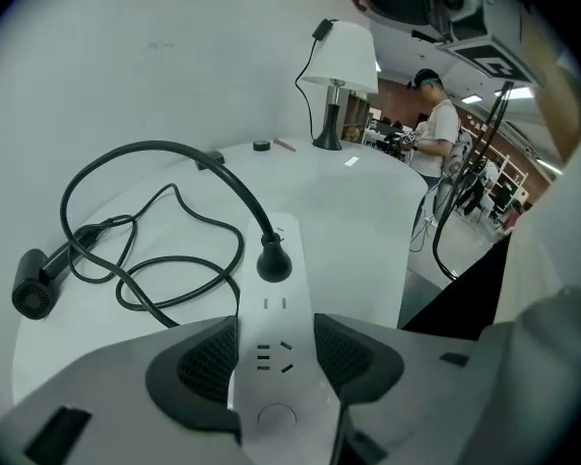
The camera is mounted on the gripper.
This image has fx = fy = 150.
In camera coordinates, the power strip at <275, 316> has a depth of 9.3 cm.
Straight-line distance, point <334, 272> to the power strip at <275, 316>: 8.2 cm.
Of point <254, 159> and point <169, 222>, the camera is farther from point <254, 159>.
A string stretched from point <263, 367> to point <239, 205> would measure 19.5 cm.
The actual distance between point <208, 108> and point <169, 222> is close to 36.7 cm.
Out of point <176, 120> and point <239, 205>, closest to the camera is point <239, 205>.
